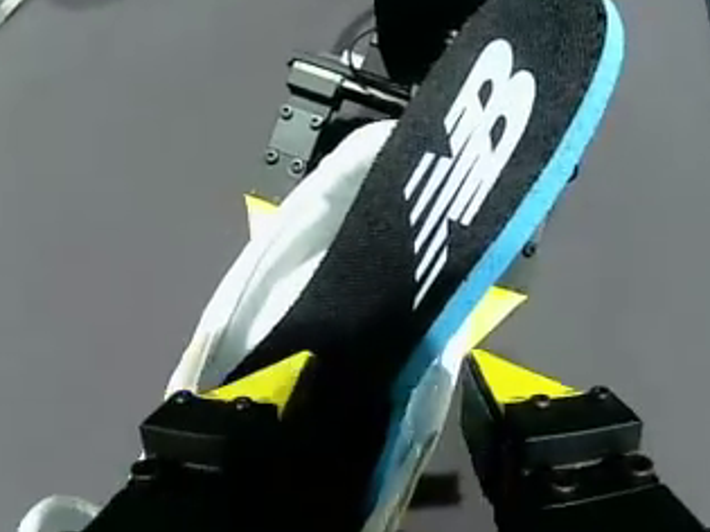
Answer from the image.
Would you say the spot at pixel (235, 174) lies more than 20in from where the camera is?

No

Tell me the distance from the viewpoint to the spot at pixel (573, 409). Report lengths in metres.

About 0.078m from the camera.

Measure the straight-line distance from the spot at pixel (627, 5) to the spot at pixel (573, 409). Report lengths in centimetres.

About 38.5cm, straight-line.

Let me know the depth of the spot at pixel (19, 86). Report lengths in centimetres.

I'd estimate 27.7cm.

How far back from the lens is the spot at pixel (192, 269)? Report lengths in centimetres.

Roughly 23.9cm from the viewpoint.

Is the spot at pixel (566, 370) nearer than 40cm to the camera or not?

Yes

